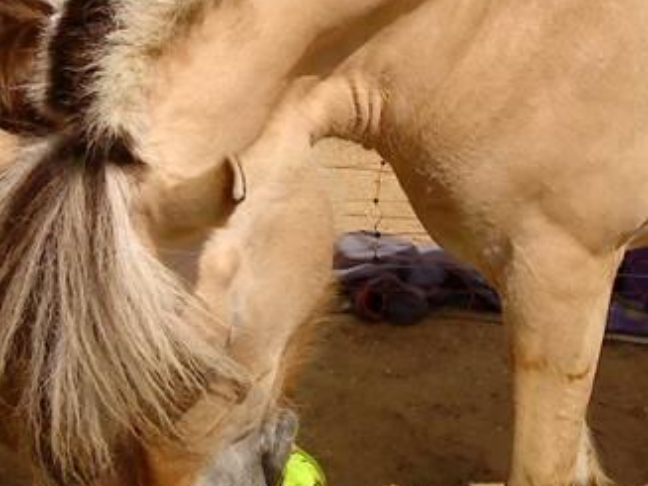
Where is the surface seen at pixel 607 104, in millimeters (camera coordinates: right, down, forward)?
(536, -262, 2092)

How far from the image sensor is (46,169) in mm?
1633

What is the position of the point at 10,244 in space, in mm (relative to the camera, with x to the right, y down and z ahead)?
(-449, 1, 1644)

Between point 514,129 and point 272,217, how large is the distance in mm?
508

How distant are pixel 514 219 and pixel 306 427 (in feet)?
5.49

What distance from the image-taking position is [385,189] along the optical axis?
208 inches

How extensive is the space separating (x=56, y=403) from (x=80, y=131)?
15.6 inches

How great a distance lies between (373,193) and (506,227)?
305cm

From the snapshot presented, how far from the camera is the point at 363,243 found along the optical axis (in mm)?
4623

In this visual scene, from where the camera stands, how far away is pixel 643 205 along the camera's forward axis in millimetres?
2220

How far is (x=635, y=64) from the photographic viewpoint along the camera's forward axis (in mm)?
2089

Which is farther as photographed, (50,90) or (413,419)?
(413,419)

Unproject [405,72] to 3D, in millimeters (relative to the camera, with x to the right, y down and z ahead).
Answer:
(151, -318, 2072)

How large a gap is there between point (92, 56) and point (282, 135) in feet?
1.35

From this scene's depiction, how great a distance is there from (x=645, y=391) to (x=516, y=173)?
6.71ft

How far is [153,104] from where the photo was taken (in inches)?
67.4

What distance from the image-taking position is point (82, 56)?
1.66 meters

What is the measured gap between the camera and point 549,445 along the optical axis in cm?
237

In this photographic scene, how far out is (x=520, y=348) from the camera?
231cm

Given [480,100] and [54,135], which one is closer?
[54,135]

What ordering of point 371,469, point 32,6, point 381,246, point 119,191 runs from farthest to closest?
point 381,246
point 371,469
point 32,6
point 119,191

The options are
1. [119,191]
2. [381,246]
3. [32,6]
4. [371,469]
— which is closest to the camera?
[119,191]

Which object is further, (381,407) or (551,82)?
(381,407)
